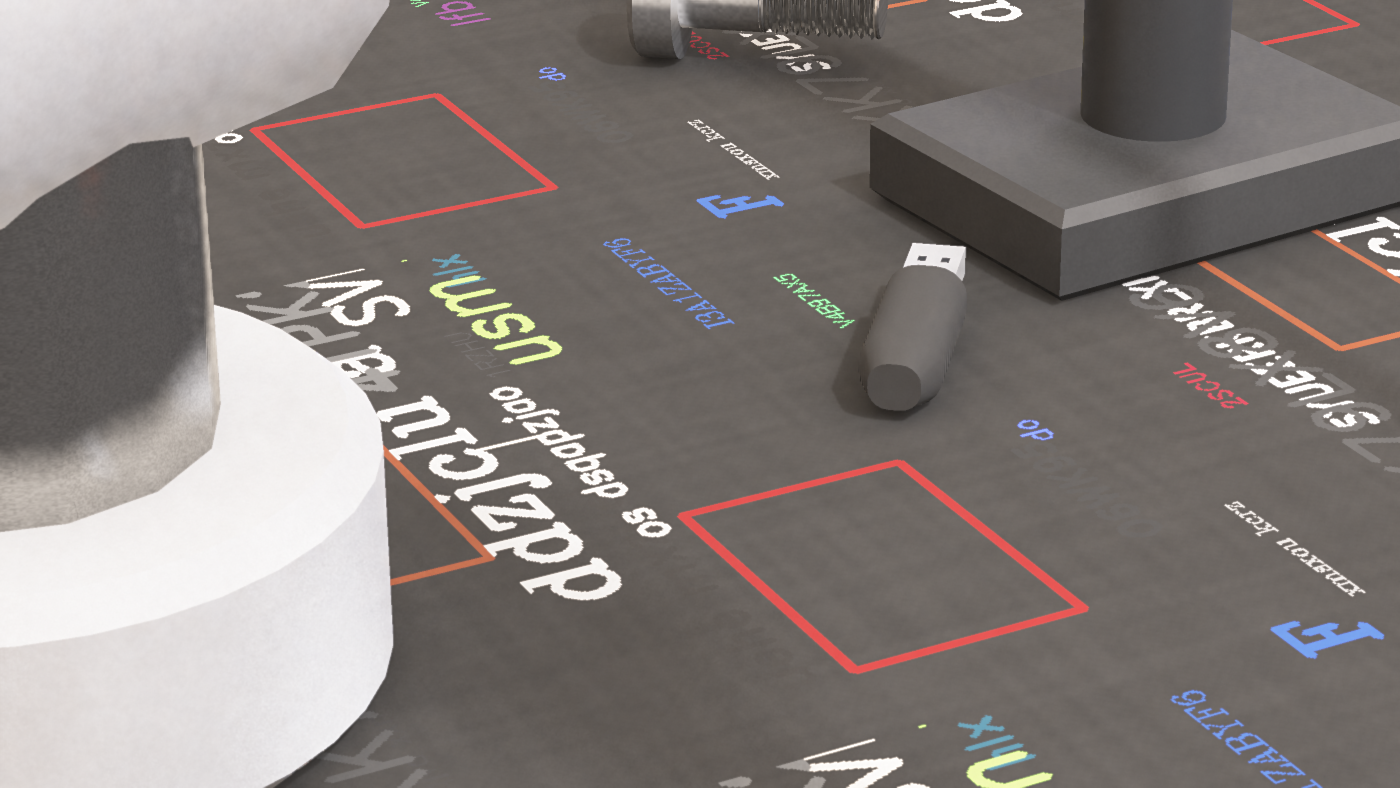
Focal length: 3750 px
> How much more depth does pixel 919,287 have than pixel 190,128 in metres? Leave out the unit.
0.117
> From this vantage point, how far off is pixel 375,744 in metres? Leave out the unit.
0.453
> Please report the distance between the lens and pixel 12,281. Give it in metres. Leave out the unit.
0.416
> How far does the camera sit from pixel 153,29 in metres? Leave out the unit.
0.407
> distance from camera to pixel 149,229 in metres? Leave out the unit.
0.426
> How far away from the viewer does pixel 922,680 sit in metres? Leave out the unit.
0.466
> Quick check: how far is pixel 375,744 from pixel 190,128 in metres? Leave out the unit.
0.079
